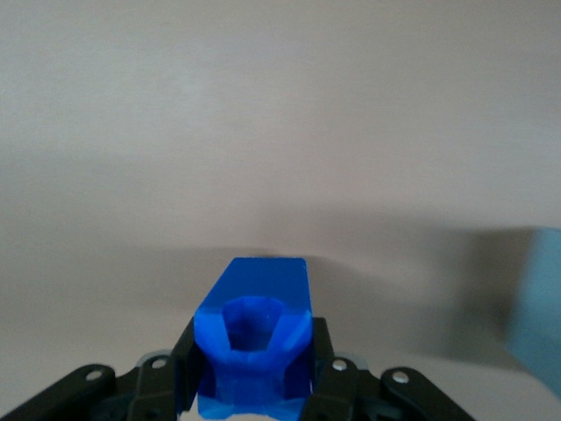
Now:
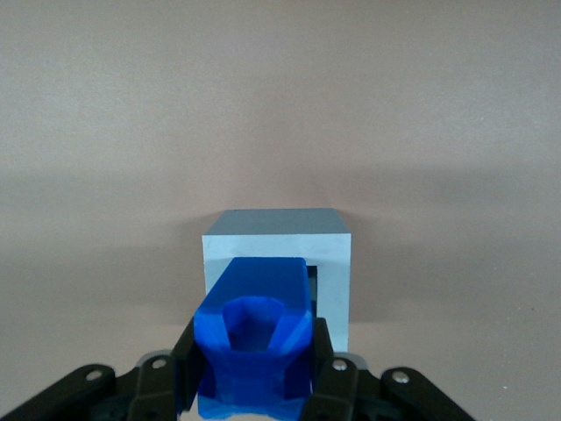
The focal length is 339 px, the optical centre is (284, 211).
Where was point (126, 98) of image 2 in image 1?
[454, 67]
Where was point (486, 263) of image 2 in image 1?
out of view
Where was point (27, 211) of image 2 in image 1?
[291, 182]
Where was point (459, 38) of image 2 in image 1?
out of view
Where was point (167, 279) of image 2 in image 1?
[434, 292]
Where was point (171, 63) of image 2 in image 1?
[522, 33]
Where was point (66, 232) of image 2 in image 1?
[329, 215]
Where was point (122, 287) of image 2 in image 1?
[375, 292]
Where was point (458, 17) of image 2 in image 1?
out of view
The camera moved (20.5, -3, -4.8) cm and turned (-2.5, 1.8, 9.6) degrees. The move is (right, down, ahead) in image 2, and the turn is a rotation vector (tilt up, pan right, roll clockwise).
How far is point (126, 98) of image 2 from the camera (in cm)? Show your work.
Match in image 1: (454, 67)
Lens distortion: small
Without the rotation = (454, 67) rotated by (2.5, -1.8, -9.6) degrees = (417, 26)
Shift in x = 417 - 126 = 291 px
Pixels from centre = 417 - 284 = 133 px
Depth = (focal length · move right - pixels from centre · move ahead) / shift = (339 · 20.5 - 133 · (-4.8)) / 291 = (6949.5 - (-638.4)) / 291 = 7587.9 / 291 = 26.1 cm
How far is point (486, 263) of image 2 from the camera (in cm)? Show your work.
Match in image 1: out of view, so can't triangulate
Depth ≈ 29.0 cm
